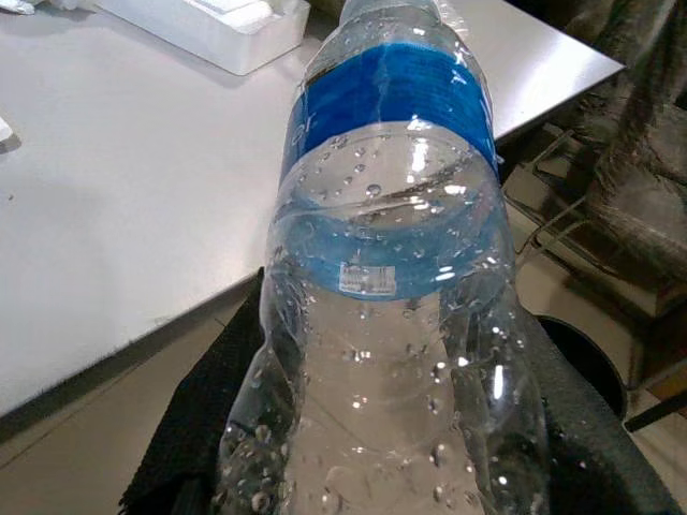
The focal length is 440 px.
Seen from the camera, pixel column 248, row 303 lies at a depth of 0.081 m.
Seen from the camera, pixel column 63, row 377 lies at a depth of 0.146 m.
Seen from the camera, pixel column 207, row 239 lies at a depth of 0.203 m.
Seen from the camera, pixel column 638, row 135 lies at a depth of 0.936 m.
Seen from the camera, pixel column 654, row 105 lies at a depth of 0.916 m.
Seen from the camera, pixel column 33, row 45 lies at a depth of 0.263 m.
Relative to the camera, pixel column 298, row 46 sits at a depth of 0.362 m.
Pixel column 63, row 377 lies at a distance from pixel column 33, row 45 of about 0.225 m.
